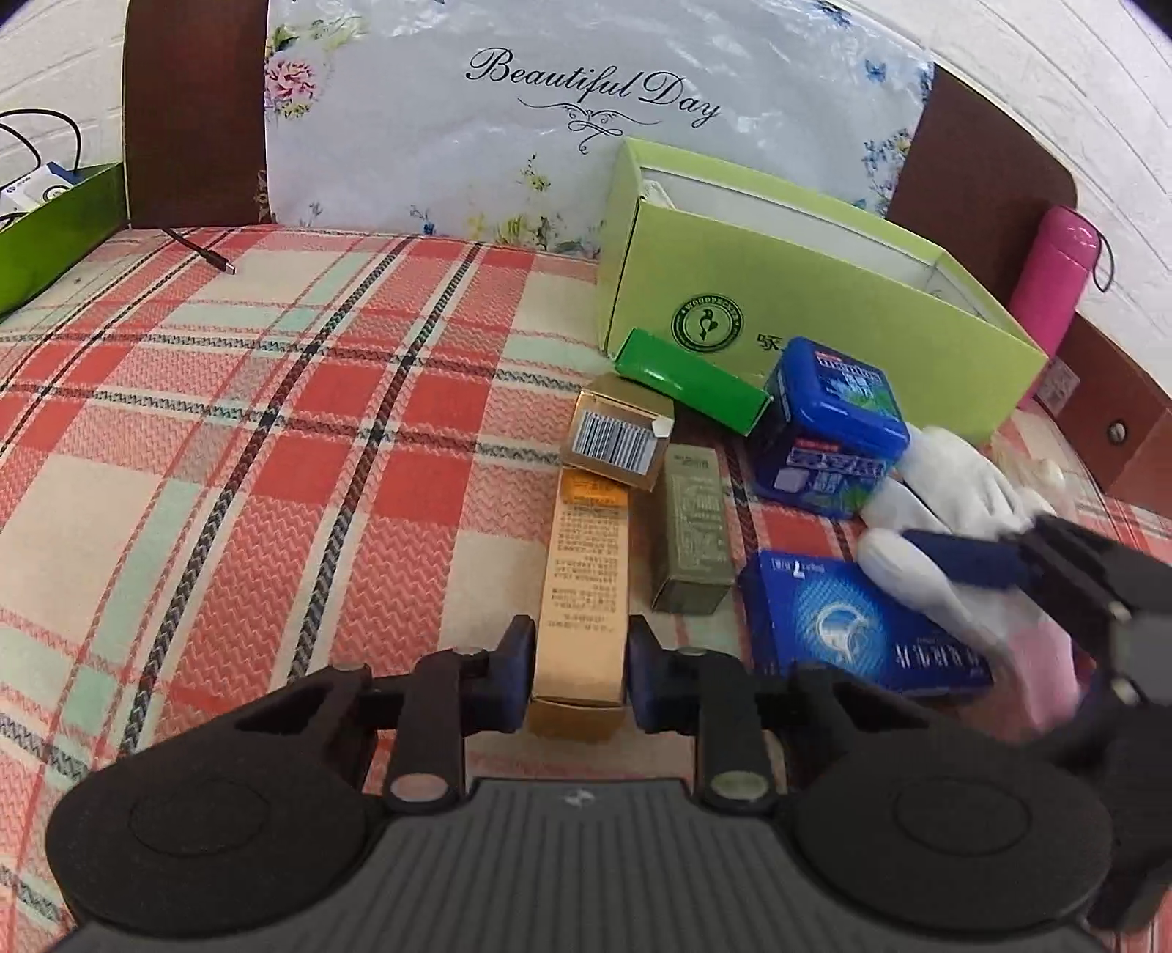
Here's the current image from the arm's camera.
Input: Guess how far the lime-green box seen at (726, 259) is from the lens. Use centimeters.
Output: About 23 centimeters.
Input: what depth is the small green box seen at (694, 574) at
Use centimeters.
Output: About 17 centimeters.
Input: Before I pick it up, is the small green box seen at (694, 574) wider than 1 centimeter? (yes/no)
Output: Yes.
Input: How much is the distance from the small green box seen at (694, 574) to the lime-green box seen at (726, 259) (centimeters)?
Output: About 15 centimeters.
